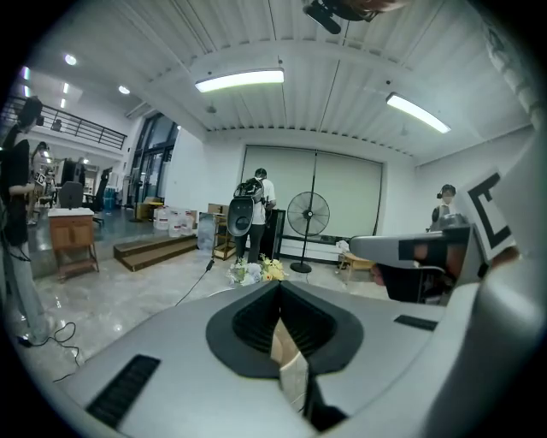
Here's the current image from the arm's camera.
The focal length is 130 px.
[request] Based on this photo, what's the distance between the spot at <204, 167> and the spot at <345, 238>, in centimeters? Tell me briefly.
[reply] Straight-line distance, the spot at <204, 167> to the spot at <345, 238>: 386.2 cm.
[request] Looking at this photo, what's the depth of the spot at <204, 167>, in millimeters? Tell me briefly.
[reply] The depth of the spot at <204, 167> is 2915 mm.
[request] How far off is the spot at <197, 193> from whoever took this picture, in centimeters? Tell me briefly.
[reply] The spot at <197, 193> sits 296.8 cm from the camera.
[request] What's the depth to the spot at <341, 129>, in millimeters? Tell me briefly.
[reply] The spot at <341, 129> is at a depth of 2192 mm.
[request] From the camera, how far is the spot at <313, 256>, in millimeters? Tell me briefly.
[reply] Looking through the camera, the spot at <313, 256> is about 2677 mm away.
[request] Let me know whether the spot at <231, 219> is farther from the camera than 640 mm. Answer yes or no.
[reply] Yes
